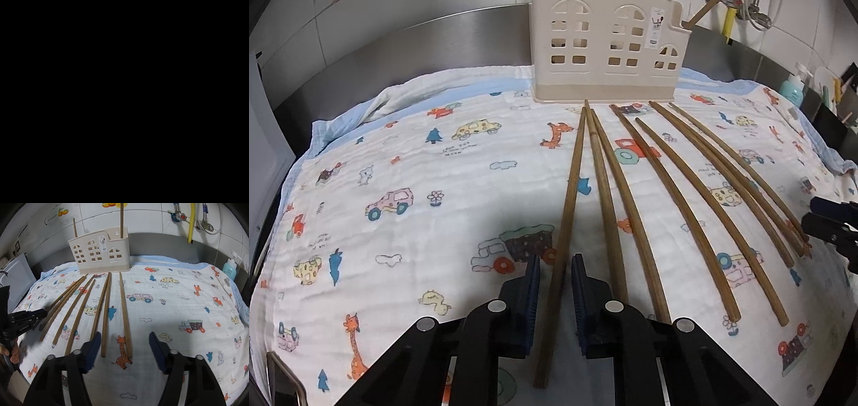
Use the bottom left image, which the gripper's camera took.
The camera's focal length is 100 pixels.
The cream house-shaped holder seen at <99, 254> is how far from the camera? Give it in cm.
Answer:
24.9
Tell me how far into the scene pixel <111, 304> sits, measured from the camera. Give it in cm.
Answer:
19.8
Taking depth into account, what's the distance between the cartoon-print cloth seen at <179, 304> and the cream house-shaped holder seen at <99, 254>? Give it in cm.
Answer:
25.4
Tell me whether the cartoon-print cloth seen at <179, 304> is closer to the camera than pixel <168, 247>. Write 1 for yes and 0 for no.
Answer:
1
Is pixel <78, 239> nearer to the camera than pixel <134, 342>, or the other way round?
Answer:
pixel <134, 342>
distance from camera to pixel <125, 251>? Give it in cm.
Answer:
24.0
